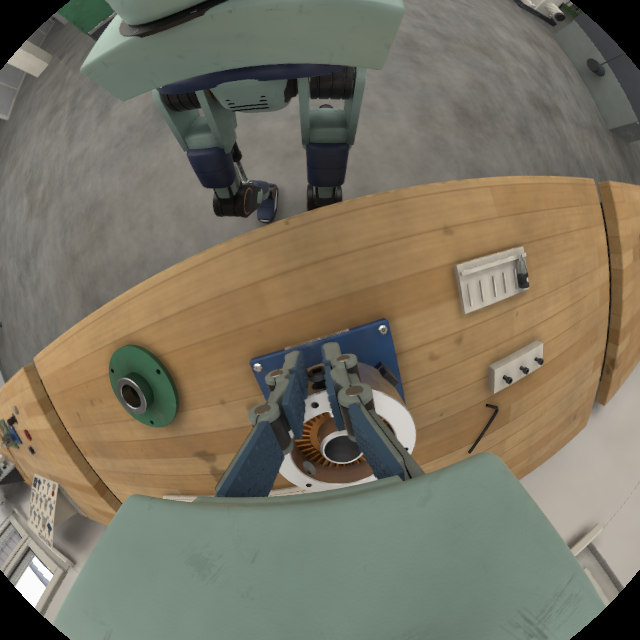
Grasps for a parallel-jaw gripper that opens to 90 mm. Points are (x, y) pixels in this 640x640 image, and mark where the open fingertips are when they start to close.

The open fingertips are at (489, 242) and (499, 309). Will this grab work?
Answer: Yes

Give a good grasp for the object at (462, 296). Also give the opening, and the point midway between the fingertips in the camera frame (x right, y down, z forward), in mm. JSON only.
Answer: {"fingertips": [[488, 245], [498, 307]], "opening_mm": 82, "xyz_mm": [222, -54, 253]}

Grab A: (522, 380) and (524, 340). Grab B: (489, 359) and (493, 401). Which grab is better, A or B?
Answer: A

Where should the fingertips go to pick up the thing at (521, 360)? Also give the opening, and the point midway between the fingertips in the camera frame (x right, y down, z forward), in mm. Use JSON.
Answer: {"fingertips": [[516, 343], [517, 385]], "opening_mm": 77, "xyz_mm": [294, 68, 277]}

